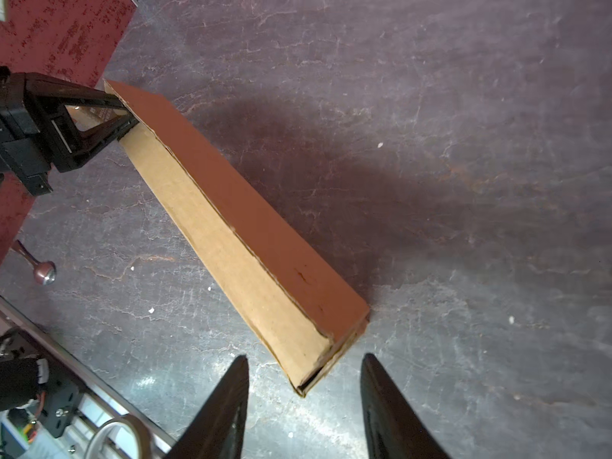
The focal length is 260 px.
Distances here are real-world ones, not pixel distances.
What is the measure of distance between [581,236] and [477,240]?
0.09m

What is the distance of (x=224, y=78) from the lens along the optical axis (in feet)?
1.51

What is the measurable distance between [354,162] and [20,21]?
715mm

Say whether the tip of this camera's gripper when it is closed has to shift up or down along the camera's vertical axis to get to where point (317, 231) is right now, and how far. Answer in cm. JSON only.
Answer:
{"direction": "up", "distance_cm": 4.6}

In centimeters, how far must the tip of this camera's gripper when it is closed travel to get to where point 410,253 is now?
24.5

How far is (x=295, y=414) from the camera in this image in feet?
0.98

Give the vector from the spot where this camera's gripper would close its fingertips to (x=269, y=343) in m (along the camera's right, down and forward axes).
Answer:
(-0.019, 0.016, 0.060)

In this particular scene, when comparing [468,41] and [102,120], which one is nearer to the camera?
[102,120]

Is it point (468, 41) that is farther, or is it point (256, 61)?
point (256, 61)

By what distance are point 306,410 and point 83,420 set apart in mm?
341

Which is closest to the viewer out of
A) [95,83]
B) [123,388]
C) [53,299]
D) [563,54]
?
[563,54]

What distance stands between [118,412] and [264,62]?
55.3cm

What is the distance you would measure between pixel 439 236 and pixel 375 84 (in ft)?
0.73

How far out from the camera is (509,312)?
26.6 centimetres

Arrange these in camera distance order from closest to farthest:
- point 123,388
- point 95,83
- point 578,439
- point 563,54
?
point 578,439
point 563,54
point 123,388
point 95,83

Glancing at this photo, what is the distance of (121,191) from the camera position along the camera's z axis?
465 mm

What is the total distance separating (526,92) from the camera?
12.23 inches

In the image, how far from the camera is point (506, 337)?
26.2 cm

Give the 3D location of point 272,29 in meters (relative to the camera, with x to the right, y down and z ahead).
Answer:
(-0.061, -0.341, 0.458)

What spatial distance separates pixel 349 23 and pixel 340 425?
1.727 ft

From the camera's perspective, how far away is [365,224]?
0.33 m

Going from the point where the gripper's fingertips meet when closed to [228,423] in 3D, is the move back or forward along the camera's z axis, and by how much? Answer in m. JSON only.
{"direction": "back", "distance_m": 0.021}

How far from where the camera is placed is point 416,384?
27.4cm

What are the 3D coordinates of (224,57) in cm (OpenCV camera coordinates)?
(-15.5, -30.4, 47.5)

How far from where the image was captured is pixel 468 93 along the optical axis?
1.082ft

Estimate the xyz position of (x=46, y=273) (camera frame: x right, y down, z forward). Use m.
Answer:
(-0.471, 0.074, 0.458)
